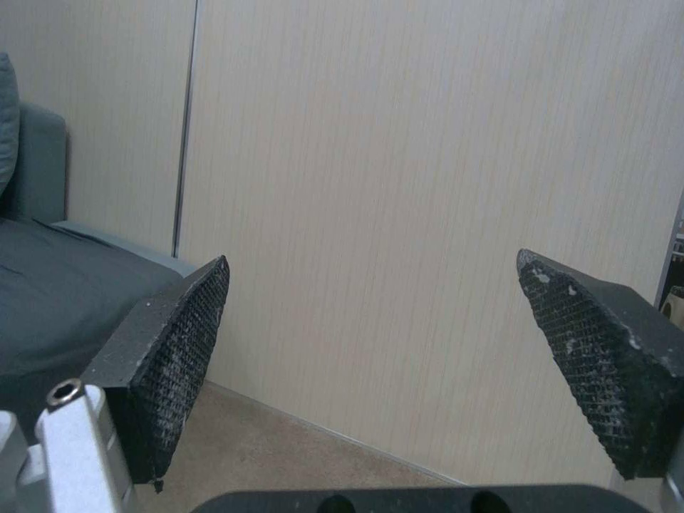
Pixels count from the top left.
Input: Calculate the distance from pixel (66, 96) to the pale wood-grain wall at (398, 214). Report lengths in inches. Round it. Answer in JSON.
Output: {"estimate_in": 44}
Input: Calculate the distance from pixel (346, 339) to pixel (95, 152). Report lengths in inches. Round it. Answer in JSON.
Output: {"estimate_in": 37}
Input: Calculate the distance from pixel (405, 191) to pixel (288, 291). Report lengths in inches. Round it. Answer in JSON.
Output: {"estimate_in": 16}
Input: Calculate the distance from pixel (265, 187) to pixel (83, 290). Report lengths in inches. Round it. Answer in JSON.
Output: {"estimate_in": 19}
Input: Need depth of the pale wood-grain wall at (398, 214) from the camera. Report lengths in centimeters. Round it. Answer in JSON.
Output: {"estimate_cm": 94}
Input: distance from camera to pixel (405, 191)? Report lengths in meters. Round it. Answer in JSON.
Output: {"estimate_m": 0.93}
